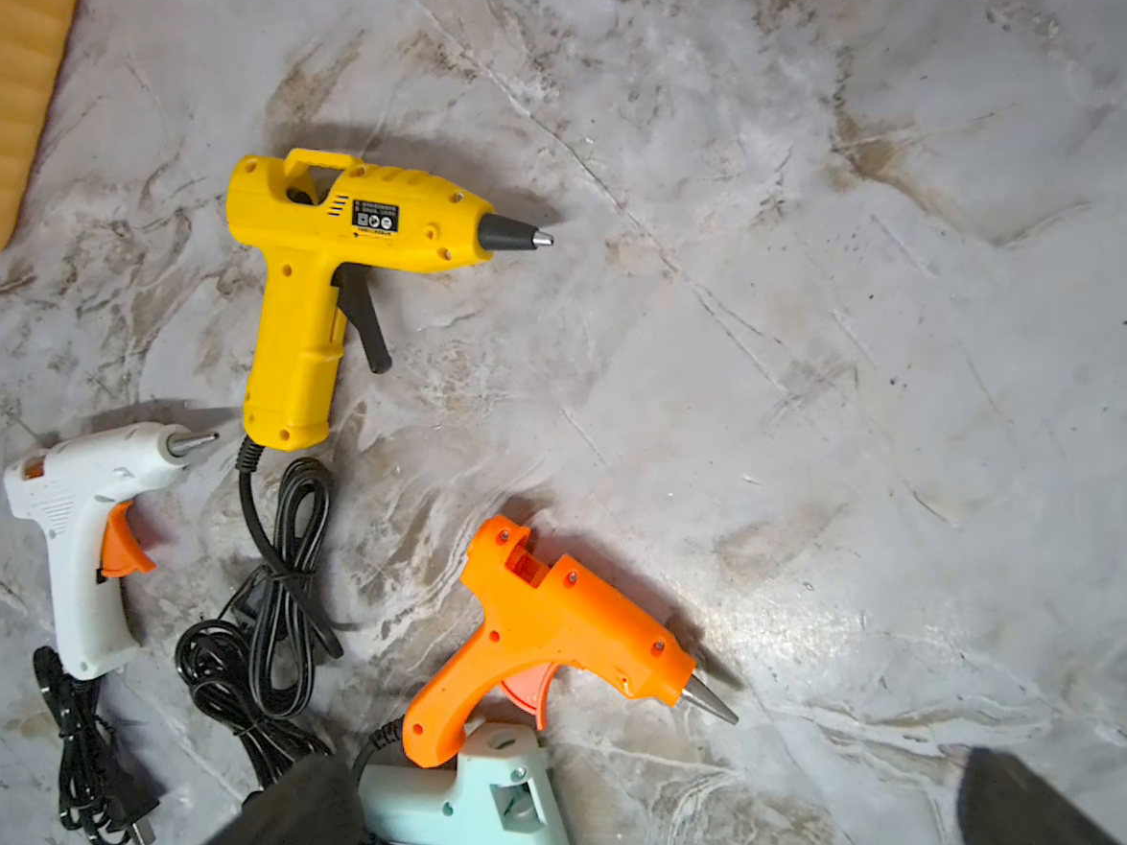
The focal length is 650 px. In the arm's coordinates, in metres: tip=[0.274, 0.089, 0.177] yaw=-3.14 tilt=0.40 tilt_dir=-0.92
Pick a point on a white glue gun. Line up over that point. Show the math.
White glue gun: at (70, 485)
Where the gripper would land: (768, 496)
Offset right in the image ≈ -0.325 m
Offset up in the image ≈ -0.011 m
Image right, in the arm's axes = (cos(yaw), sin(yaw)) = (cos(-3.14), sin(-3.14)) = (-1.000, -0.002)
Image up, in the arm's axes = (-sin(yaw), cos(yaw)) = (0.002, -1.000)
Move = offset right · image right + offset up · image up = -0.325 · (-1.000, -0.002) + (-0.011) · (0.002, -1.000) = (0.325, 0.012) m
Target = tip + move = (0.274, 0.089) + (0.325, 0.012) = (0.599, 0.101) m
Length of the move = √(0.325² + 0.012²) = 0.325 m
Lined up to begin with (within 0.02 m)? 0.325 ≥ 0.02, so no
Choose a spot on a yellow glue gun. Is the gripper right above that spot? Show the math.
Yellow glue gun: at (396, 218)
Where the gripper would land: (768, 496)
Offset right in the image ≈ -0.137 m
Offset up in the image ≈ 0.097 m
Image right, in the arm's axes = (cos(yaw), sin(yaw)) = (cos(-3.14), sin(-3.14)) = (-1.000, -0.002)
Image up, in the arm's axes = (-sin(yaw), cos(yaw)) = (0.002, -1.000)
Move = offset right · image right + offset up · image up = -0.137 · (-1.000, -0.002) + 0.097 · (0.002, -1.000) = (0.137, -0.097) m
Target = tip + move = (0.274, 0.089) + (0.137, -0.097) = (0.411, -0.008) m
Length of the move = √(0.137² + (-0.097)²) = 0.168 m
Lined up (within 0.02 m)? 0.168 ≥ 0.02, so no
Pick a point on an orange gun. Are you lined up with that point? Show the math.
Orange gun: at (555, 618)
Where the gripper would land: (768, 496)
Offset right in the image ≈ -0.081 m
Offset up in the image ≈ -0.047 m
Image right, in the arm's axes = (cos(yaw), sin(yaw)) = (cos(-3.14), sin(-3.14)) = (-1.000, -0.002)
Image up, in the arm's axes = (-sin(yaw), cos(yaw)) = (0.002, -1.000)
Move = offset right · image right + offset up · image up = -0.081 · (-1.000, -0.002) + (-0.047) · (0.002, -1.000) = (0.081, 0.047) m
Target = tip + move = (0.274, 0.089) + (0.081, 0.047) = (0.355, 0.136) m
Length of the move = √(0.081² + 0.047²) = 0.094 m
Lined up (within 0.02 m)? 0.094 ≥ 0.02, so no
